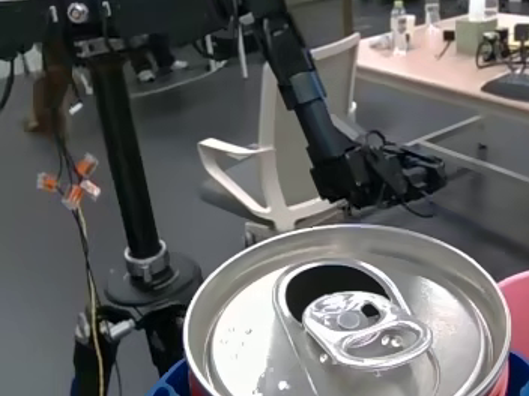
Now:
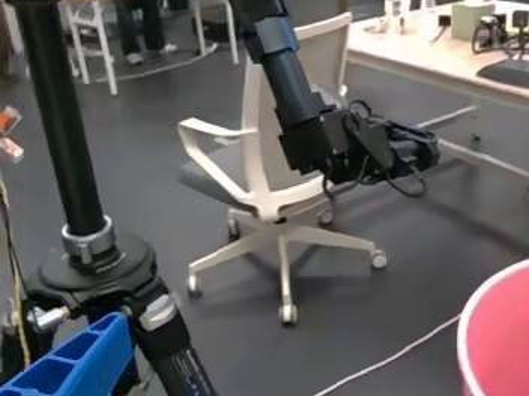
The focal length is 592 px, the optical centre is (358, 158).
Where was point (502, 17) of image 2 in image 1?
[504, 31]
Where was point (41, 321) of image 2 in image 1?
[113, 332]
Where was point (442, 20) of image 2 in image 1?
[447, 35]
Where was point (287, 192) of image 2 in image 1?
[303, 206]
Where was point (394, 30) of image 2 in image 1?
[400, 47]
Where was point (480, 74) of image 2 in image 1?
[484, 89]
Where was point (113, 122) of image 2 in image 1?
hidden
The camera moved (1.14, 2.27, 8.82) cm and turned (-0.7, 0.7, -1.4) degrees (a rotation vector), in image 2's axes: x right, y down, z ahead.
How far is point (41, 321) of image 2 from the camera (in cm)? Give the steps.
Same point in image 1: (113, 332)
Lens distortion: small
Without the rotation = (113, 332) rotated by (0.7, -0.7, 1.4) degrees = (101, 319)
Shift in x = 101 - 41 = 60 px
Pixels from centre = 101 - 358 = -257 px
Depth = (focal length * move right - pixels from centre * move ahead) / shift = (592 * 1.14 - (-257) * 8.82) / 60 = (674.88 - (-2266.74)) / 60 = 2941.62 / 60 = 49.0 cm
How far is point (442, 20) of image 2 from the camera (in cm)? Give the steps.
Same point in image 1: (447, 35)
Lens distortion: small
Without the rotation = (447, 35) rotated by (0.7, -0.7, 1.4) degrees = (443, 30)
Shift in y = 30 - 20 = 10 px
Pixels from centre = 30 - 158 = -128 px
Depth = (focal length * move down - pixels from centre * move ahead) / shift = (592 * 2.27 - (-128) * 8.82) / 10 = (1343.84 - (-1128.96)) / 10 = 2472.8 / 10 = 247.3 cm
